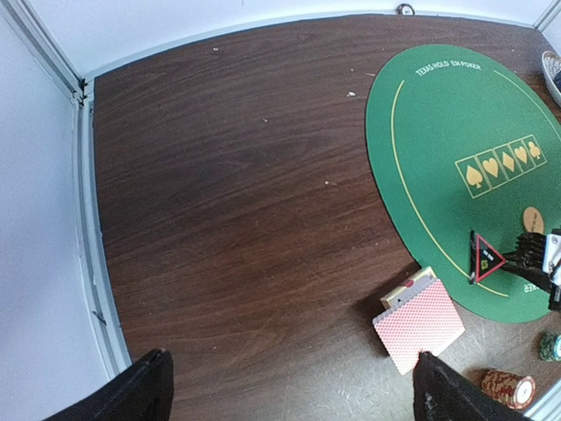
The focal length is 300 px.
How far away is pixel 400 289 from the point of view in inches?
11.52

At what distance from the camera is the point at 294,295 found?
0.303 m

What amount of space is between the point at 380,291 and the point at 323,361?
0.325 feet

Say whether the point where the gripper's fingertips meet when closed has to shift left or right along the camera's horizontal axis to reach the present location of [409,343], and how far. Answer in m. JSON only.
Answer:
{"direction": "right", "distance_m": 0.121}

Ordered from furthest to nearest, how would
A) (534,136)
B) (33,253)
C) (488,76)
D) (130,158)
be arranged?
(488,76)
(534,136)
(130,158)
(33,253)

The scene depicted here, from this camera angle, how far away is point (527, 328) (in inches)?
11.91

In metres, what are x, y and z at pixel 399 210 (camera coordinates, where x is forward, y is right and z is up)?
(0.333, 0.132, 0.011)

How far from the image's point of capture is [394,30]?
42.5 centimetres

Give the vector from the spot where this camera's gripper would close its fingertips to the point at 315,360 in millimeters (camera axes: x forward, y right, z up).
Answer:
(193, 27, -96)

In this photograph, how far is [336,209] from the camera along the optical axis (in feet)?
1.084

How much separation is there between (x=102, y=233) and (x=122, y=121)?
15.7cm

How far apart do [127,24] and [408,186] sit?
46.9 cm

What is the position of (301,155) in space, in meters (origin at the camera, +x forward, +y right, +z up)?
(0.345, 0.016, 0.076)

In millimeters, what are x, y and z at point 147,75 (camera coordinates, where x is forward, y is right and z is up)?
(368, -208, 212)

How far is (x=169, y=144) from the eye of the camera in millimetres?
340

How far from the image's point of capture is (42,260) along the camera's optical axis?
258 millimetres

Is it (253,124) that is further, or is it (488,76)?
(488,76)

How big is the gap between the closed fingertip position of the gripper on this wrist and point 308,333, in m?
0.212

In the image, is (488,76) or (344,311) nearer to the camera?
(344,311)

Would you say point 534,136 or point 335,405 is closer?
point 335,405

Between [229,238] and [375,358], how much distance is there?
20.8 cm

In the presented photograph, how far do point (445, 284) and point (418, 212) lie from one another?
3.68 inches

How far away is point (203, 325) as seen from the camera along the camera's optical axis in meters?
0.288

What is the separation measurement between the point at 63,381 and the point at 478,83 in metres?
0.725

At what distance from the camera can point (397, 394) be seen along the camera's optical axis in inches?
10.96

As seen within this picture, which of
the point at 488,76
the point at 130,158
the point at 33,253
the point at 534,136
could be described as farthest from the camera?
the point at 488,76

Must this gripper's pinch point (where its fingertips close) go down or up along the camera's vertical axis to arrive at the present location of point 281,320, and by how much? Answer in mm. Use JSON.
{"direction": "down", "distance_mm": 52}
